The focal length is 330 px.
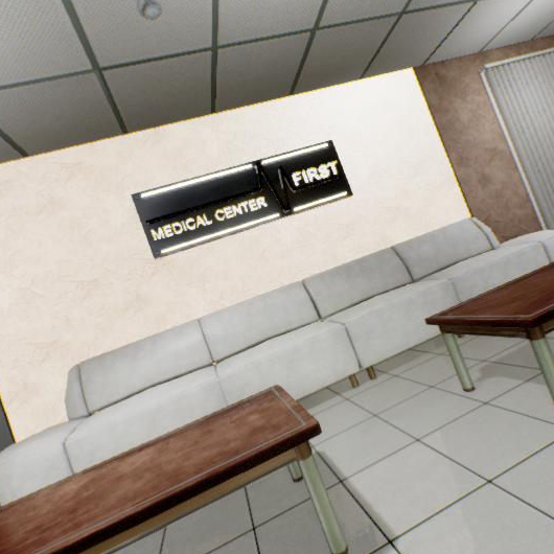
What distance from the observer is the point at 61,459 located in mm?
2463

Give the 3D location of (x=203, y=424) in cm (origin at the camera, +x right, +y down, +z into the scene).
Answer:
(-40, 80, 180)

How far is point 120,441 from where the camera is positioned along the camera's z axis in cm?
255

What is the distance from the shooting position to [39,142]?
3.35 meters

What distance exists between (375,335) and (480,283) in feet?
4.15

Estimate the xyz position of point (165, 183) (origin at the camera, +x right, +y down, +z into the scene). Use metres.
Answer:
(-1.25, -1.04, 3.78)

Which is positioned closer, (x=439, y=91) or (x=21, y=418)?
(x=21, y=418)

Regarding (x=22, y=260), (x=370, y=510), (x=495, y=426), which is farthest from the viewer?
(x=22, y=260)

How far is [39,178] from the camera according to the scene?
11.6 ft

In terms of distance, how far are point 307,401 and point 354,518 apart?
1.67 meters

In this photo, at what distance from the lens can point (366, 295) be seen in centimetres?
376

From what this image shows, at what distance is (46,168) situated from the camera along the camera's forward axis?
3550mm

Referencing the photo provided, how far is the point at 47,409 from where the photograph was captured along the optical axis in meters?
3.28

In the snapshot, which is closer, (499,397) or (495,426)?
(495,426)

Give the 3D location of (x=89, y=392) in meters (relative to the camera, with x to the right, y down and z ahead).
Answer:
(-1.75, 1.08, 3.11)

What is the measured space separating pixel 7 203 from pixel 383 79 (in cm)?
470

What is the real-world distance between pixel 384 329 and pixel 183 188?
260 cm

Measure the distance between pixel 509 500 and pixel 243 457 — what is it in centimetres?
104

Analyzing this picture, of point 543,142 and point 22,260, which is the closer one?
point 22,260

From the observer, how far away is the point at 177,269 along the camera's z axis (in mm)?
3688

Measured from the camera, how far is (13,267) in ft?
11.1

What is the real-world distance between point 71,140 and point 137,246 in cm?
125

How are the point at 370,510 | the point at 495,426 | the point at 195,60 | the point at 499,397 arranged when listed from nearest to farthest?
1. the point at 370,510
2. the point at 495,426
3. the point at 499,397
4. the point at 195,60
